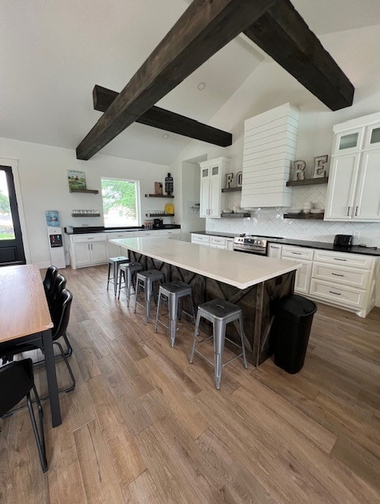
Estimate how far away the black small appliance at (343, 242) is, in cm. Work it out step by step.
Endpoints: (333, 241), (352, 241)
Actual size ~ 28.9 cm
Size in pixels = 352 - 333 = 19 px
Focal length ~ 210 px
Depth = focal length * actual size / size in pixels = 210 * 28.9 / 19 = 319.4 cm
